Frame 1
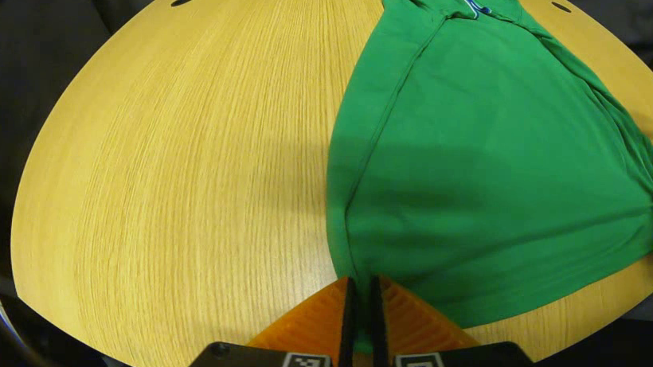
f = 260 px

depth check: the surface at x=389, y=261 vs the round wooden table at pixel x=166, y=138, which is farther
Farther: the round wooden table at pixel x=166, y=138

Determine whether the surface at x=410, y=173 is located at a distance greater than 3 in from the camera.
Yep

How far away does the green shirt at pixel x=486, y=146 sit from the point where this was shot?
Its depth is about 5.8 in.

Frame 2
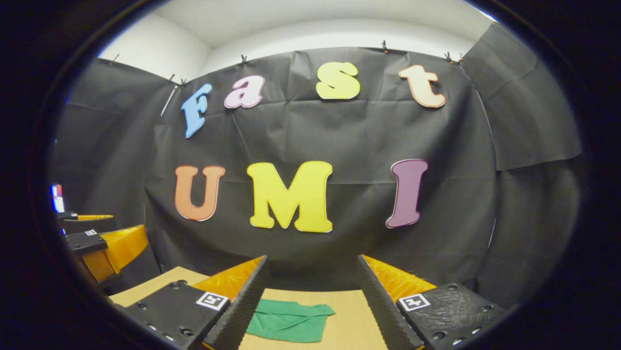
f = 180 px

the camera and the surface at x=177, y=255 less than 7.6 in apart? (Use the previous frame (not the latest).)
Yep

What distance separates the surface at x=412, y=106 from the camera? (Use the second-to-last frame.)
Roughly 6.4 in from the viewpoint.

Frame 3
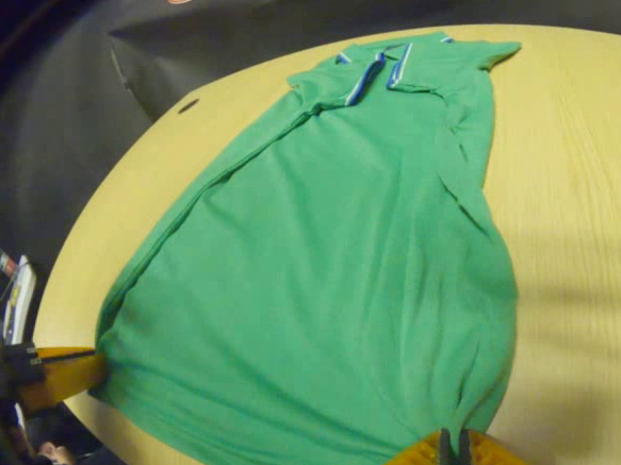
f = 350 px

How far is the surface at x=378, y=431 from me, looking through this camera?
Roughly 5.1 in from the viewpoint.

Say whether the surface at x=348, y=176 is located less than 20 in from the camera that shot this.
Yep

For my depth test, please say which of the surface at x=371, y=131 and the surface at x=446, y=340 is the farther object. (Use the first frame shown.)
It's the surface at x=371, y=131.

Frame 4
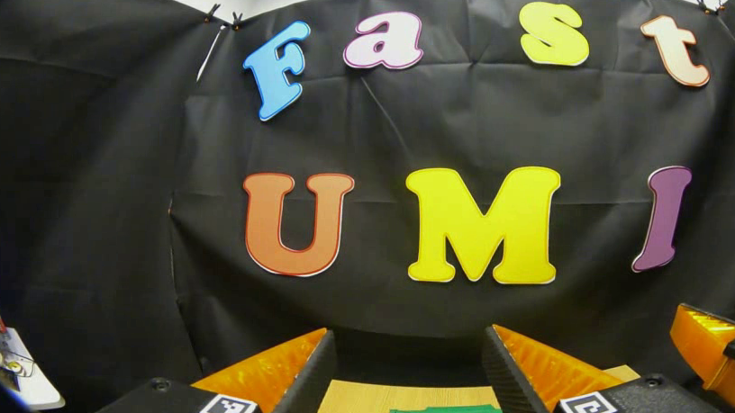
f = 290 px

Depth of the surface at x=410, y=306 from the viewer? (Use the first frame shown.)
I'd say 3.6 in.

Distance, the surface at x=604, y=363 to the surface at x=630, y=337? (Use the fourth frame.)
Somewhere around 4.6 in.

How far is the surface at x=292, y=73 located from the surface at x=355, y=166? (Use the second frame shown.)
That's roughly 25.0 in.

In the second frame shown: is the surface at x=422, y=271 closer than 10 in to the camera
Nope

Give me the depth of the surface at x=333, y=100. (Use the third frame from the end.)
Its depth is about 29.6 in.

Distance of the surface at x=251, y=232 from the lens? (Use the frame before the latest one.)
It's 9.9 in away.

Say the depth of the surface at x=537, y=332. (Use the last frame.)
Roughly 21.4 in.

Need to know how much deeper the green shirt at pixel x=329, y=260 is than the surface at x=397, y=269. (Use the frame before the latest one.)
The green shirt at pixel x=329, y=260 sits 1.0 in further back.

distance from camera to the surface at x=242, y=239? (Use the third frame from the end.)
27.2 in.

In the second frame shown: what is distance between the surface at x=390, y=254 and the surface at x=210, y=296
I'd say 30.0 in.

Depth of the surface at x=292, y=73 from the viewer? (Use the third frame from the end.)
Somewhere near 31.1 in.

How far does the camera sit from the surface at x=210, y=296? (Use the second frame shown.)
The camera is 2.4 in from the surface at x=210, y=296.

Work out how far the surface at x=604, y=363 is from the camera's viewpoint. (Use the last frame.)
I'd estimate 20.0 in.

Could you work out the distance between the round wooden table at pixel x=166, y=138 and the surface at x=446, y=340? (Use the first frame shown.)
The distance is about 8.6 in.

